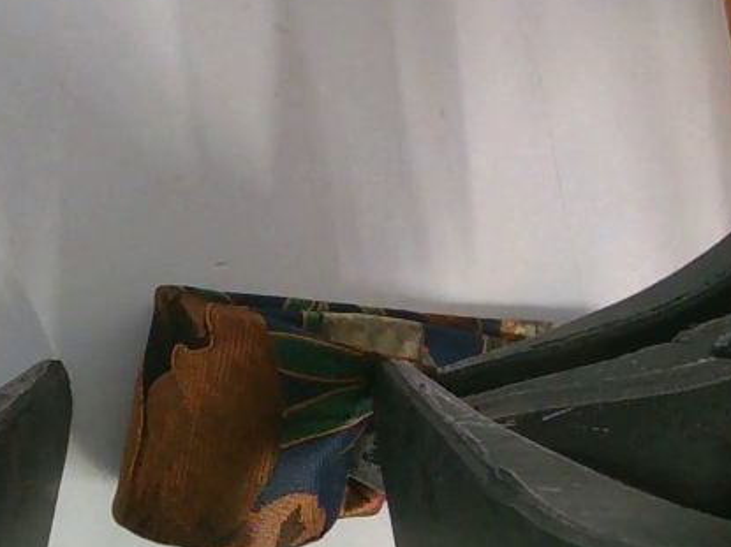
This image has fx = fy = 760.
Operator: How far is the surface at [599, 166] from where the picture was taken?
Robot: ~13 in.
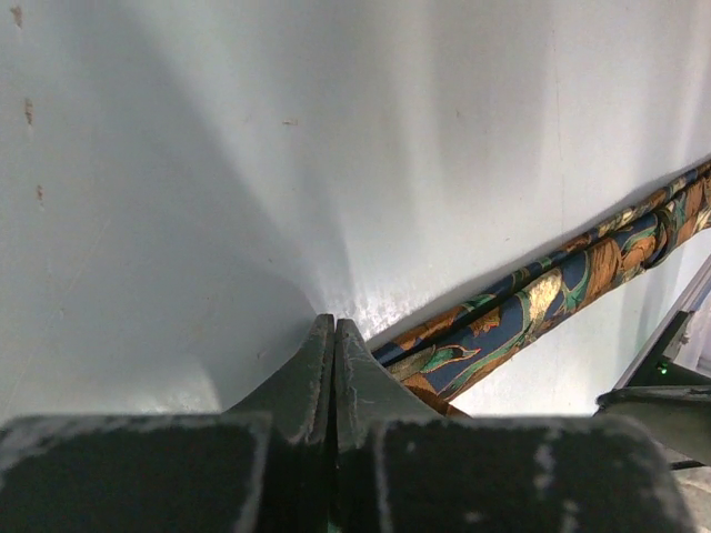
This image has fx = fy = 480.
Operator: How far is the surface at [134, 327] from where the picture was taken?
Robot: ~4 in.
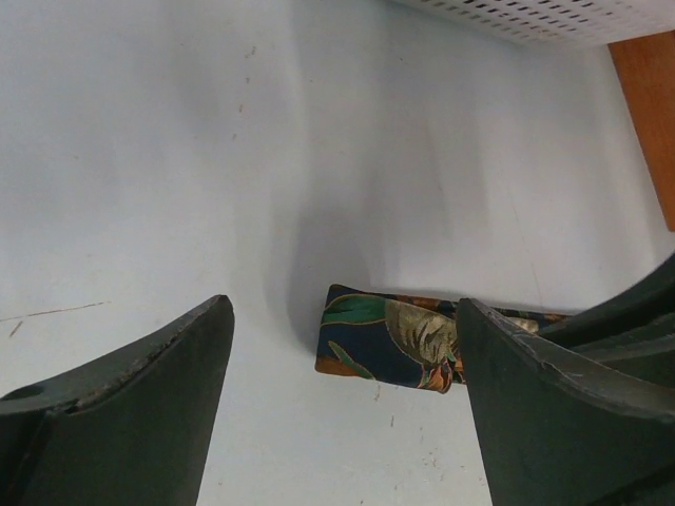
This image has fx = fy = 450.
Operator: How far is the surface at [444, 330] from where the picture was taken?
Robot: ~8 in.
